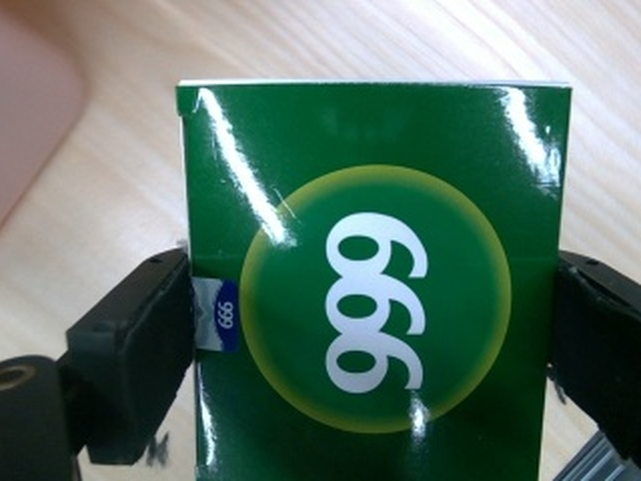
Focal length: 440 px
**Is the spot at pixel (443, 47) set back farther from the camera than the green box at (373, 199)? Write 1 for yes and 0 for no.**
1

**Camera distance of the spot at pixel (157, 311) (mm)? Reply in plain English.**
Along the camera's viewing axis, the spot at pixel (157, 311) is 73 mm out.

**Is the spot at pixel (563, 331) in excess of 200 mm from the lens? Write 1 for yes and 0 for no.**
0

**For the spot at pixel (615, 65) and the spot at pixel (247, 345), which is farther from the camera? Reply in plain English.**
In this photo, of the spot at pixel (615, 65) and the spot at pixel (247, 345), the more distant one is the spot at pixel (615, 65).

